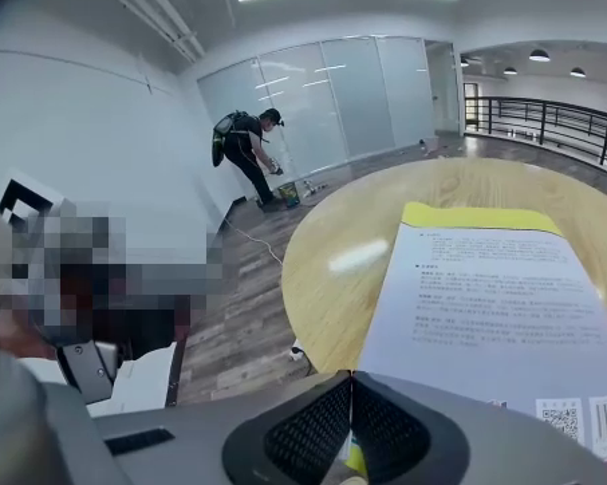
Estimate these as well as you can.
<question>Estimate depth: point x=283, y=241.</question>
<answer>2.00 meters.</answer>
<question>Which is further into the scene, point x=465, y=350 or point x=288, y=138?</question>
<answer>Point x=288, y=138.</answer>
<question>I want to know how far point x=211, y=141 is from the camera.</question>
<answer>3.55 meters.</answer>
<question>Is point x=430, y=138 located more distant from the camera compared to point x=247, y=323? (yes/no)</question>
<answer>Yes.</answer>
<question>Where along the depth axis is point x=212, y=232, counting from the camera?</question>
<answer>2.72 meters.</answer>
